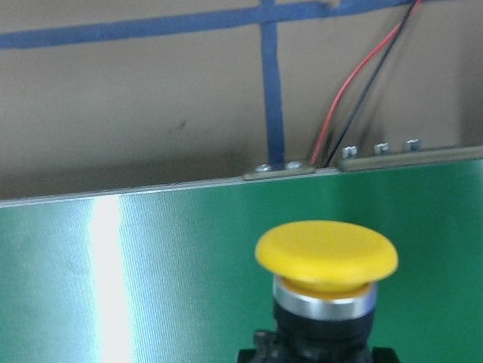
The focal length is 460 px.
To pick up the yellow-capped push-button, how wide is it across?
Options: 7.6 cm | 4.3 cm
4.3 cm
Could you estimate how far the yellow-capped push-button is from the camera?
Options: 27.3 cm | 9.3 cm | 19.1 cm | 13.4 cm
13.4 cm
